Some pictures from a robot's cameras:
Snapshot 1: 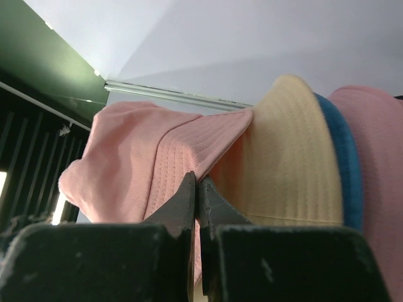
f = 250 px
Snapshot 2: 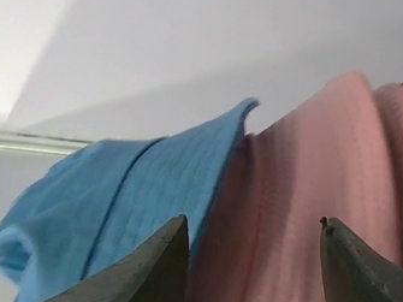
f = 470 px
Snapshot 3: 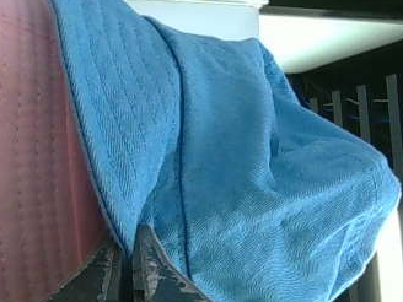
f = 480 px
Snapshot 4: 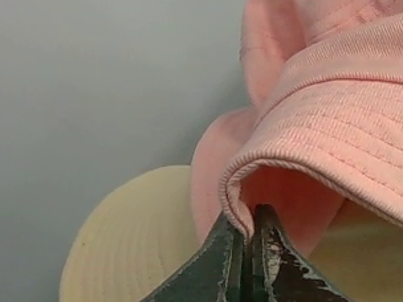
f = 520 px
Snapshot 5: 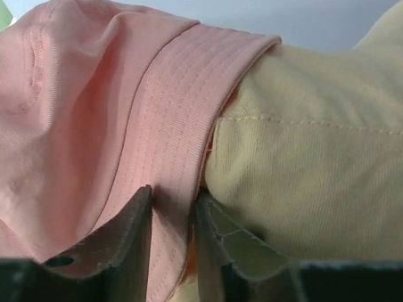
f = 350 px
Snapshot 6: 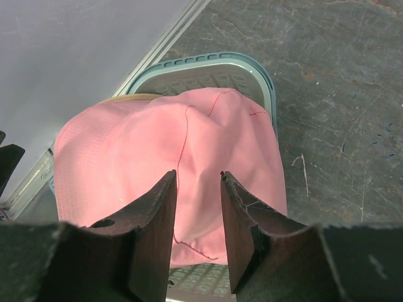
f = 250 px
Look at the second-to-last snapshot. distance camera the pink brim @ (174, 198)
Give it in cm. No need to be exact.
~14 centimetres
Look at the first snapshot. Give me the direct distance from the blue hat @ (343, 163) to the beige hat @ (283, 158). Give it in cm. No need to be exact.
~4 centimetres
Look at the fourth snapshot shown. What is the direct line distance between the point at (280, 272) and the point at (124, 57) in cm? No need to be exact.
~46 centimetres
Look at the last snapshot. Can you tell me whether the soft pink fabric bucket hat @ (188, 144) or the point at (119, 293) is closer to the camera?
the point at (119, 293)
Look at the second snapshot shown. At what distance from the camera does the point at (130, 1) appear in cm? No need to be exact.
~57 centimetres
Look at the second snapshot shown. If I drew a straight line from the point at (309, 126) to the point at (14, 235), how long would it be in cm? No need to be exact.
~15 centimetres
